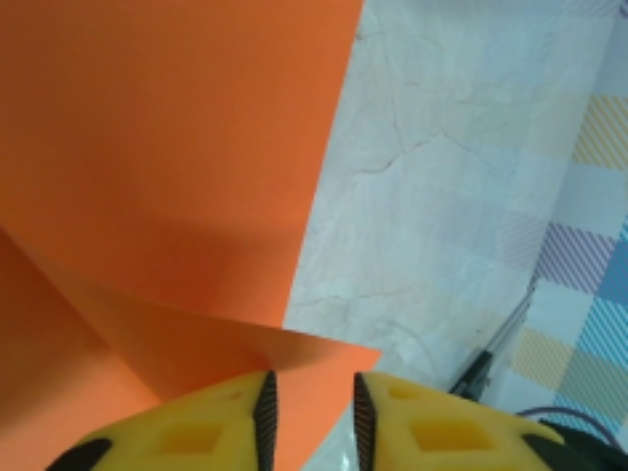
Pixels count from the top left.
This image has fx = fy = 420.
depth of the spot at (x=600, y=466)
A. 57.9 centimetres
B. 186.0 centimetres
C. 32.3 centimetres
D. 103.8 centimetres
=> C
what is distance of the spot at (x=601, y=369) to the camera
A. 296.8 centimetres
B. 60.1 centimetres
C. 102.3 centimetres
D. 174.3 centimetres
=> B
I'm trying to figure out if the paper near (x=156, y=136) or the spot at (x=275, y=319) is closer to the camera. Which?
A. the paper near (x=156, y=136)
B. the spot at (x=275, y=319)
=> A
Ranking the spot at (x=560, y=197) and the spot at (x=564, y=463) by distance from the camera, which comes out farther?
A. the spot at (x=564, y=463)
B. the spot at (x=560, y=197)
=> B
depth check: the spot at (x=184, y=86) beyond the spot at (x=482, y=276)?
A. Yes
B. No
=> B
